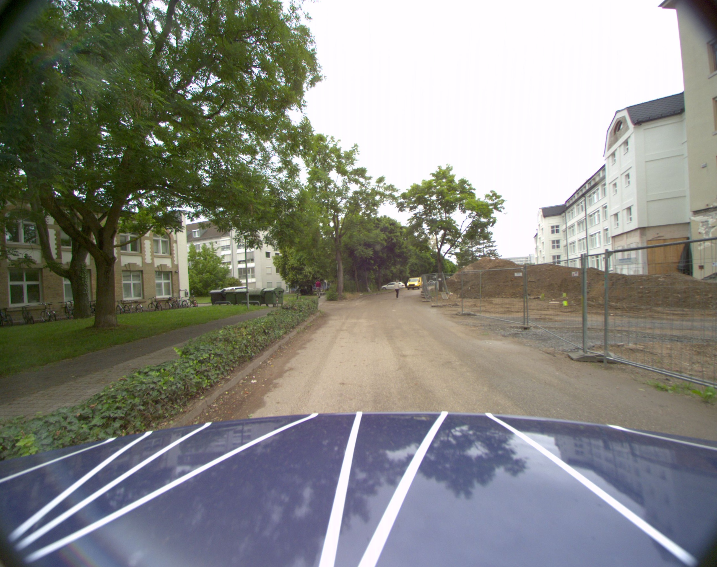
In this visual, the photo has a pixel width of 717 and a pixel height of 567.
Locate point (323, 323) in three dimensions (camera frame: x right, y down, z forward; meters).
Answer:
(-1.57, 1.62, 10.85)

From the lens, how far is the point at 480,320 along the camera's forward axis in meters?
10.7

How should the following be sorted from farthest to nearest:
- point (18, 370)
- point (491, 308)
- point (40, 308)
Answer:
point (40, 308), point (491, 308), point (18, 370)

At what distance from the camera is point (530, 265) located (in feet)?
69.4

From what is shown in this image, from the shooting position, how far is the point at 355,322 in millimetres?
11168

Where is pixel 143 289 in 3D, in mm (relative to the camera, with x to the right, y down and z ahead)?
(-17155, 218, 19979)

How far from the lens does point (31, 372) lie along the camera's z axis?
4.94 metres

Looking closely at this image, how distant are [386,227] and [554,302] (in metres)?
21.2

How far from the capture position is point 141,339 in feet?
25.4

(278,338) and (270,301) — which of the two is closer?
(278,338)

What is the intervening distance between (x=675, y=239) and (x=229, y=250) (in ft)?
215

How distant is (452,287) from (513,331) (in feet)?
62.3

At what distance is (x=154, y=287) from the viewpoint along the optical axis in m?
20.6

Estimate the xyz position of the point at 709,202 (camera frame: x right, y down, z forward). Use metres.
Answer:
(23.59, -5.66, 16.99)

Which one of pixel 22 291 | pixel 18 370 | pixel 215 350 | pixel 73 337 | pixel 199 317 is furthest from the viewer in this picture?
pixel 22 291

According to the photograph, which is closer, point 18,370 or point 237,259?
point 18,370

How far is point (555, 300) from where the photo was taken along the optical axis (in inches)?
618

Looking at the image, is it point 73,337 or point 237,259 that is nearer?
point 73,337

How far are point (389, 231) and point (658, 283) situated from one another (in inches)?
971

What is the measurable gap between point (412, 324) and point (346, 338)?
11.1 feet

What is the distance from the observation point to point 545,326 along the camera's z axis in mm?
8965

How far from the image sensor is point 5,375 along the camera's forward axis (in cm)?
472

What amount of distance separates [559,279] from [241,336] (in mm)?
19690
